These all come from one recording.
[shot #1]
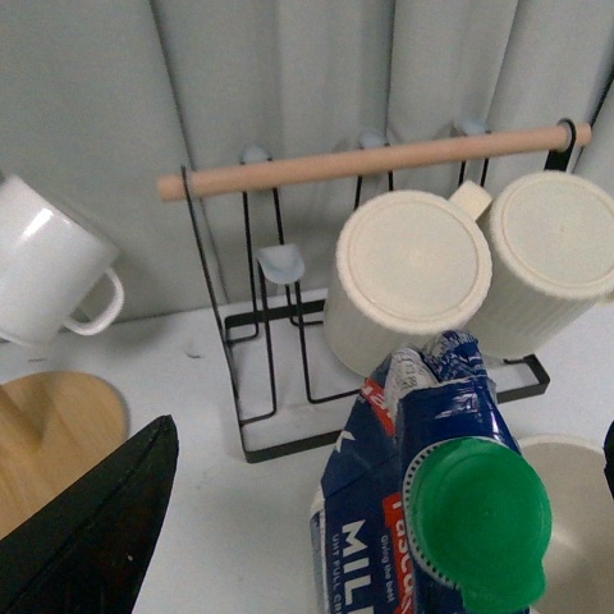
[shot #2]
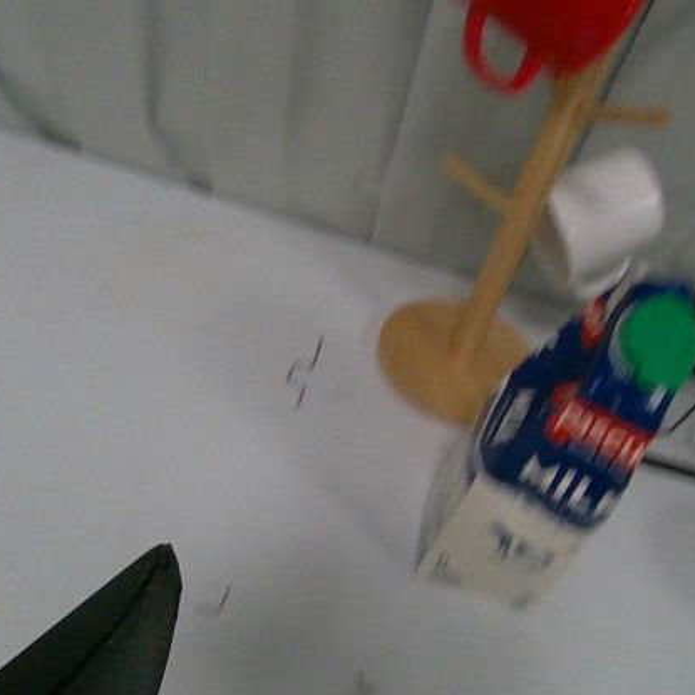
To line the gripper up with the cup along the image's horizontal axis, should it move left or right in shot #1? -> Left.
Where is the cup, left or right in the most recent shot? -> Right.
